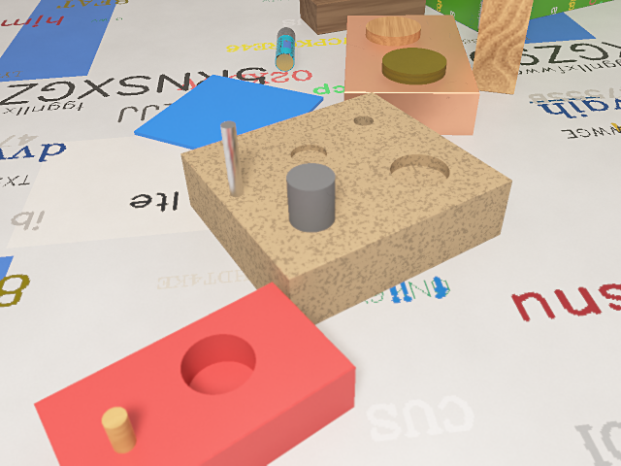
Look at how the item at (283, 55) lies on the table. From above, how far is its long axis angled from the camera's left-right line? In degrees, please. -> 90
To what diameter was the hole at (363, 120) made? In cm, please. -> 1.0
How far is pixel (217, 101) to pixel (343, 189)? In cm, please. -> 16.7
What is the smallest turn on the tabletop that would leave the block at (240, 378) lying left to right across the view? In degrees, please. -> 36
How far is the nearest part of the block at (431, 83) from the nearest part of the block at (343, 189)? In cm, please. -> 0.7
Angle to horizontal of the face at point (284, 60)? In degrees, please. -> 90
